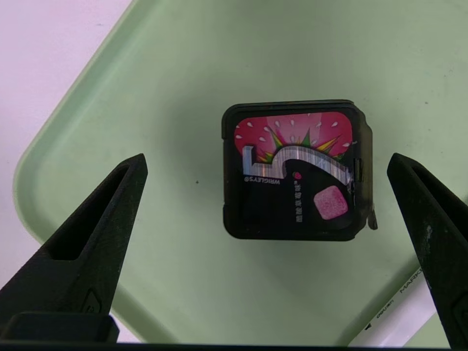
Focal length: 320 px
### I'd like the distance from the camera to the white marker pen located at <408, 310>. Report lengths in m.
Approx. 0.150 m

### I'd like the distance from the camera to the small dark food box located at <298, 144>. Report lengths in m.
Approx. 0.093 m

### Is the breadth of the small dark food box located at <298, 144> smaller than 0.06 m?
Yes

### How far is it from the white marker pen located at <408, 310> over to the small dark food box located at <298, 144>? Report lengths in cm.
Approx. 11.3 cm

